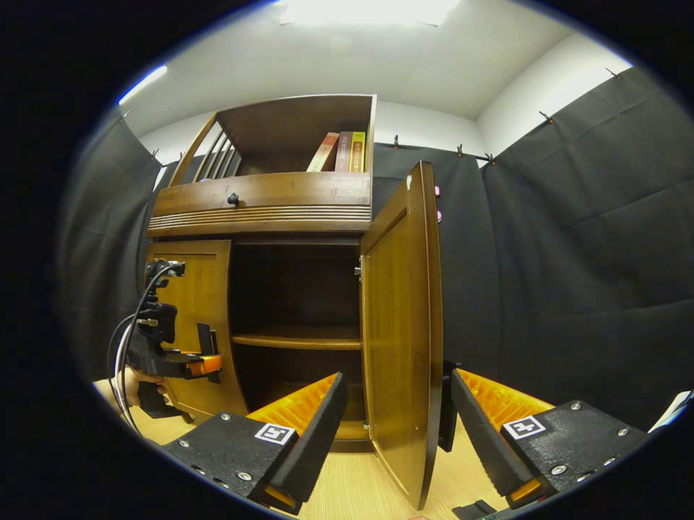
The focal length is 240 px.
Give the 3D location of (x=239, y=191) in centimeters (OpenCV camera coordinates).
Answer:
(-24.5, -17.1, 45.7)

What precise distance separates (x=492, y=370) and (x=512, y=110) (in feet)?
7.667

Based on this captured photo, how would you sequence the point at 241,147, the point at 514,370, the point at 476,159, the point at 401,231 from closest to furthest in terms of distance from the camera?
the point at 401,231
the point at 514,370
the point at 241,147
the point at 476,159

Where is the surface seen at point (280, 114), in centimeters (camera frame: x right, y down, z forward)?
(-29.4, -63.4, 70.7)

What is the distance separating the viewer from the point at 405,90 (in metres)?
1.750

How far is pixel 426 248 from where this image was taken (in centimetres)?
14.0

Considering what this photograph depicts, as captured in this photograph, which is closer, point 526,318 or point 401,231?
point 401,231

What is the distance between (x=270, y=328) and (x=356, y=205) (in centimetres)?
40.9

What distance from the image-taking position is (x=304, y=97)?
0.629 metres

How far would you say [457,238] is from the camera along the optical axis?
0.962 meters

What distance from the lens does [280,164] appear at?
0.940m

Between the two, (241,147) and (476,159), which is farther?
(476,159)

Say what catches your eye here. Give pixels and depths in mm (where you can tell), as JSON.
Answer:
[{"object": "dark handle", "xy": [446, 404]}, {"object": "cabinet", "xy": [264, 202], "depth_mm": 447}, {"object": "shelf", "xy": [301, 338]}]

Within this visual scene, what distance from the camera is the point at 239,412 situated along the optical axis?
374mm

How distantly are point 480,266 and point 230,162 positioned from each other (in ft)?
4.160

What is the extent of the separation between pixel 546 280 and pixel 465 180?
0.736 meters

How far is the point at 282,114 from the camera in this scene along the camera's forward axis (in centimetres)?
70.7

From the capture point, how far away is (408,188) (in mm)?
179
